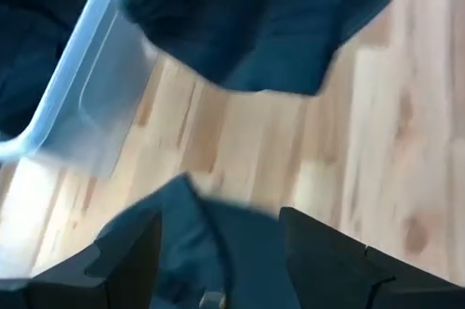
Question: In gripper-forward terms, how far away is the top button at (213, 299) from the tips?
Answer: 11.8 cm

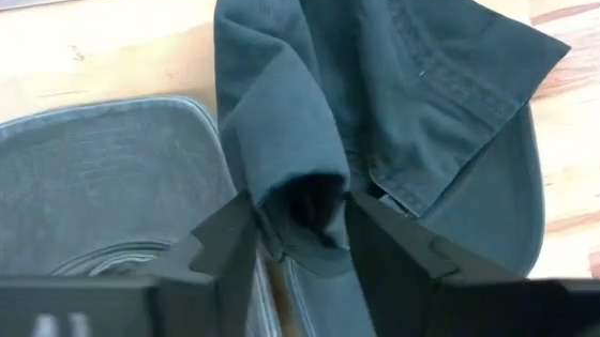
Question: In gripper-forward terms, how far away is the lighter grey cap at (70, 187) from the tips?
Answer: 5.7 cm

